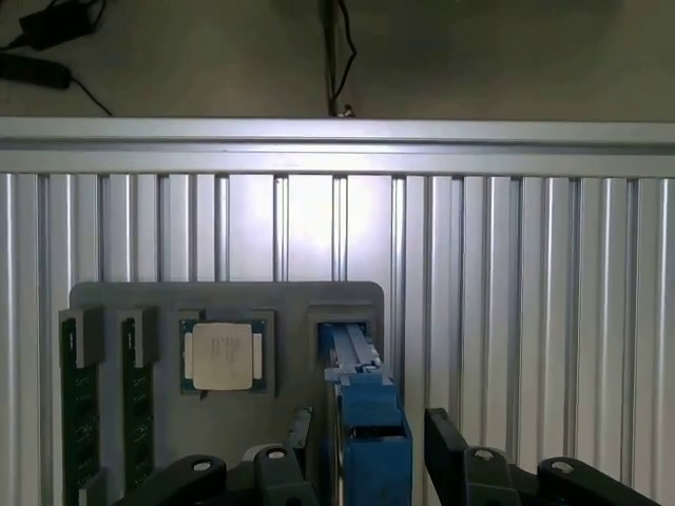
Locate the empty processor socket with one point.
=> I can't tell, because I don't see any empty processor socket.
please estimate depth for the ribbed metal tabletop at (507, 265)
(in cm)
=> From the lens, the ribbed metal tabletop at (507, 265) is about 28.0 cm away.
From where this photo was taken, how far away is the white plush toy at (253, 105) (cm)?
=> I can't see the white plush toy here.
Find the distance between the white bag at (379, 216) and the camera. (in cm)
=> I can't spot any white bag.
